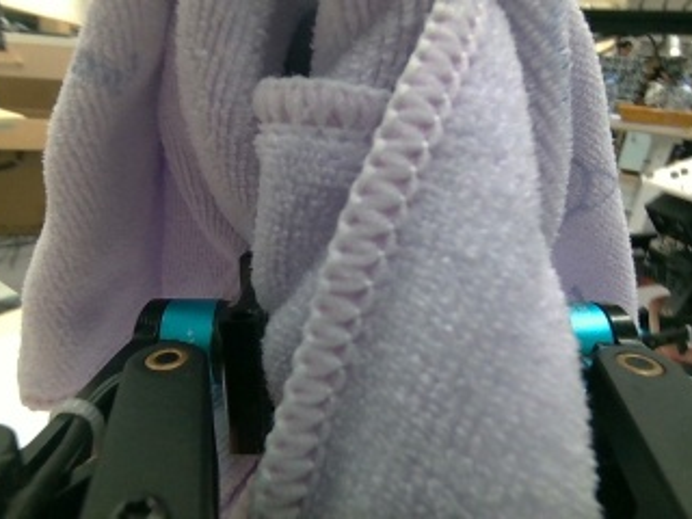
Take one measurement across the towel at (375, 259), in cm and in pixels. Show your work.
Real size ≈ 12.8 cm
Edges: (33, 259), (630, 259)
Apparent size = 630 - 33 = 597 px
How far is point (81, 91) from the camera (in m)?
0.09
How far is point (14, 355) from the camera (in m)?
0.36
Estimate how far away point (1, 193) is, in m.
2.02
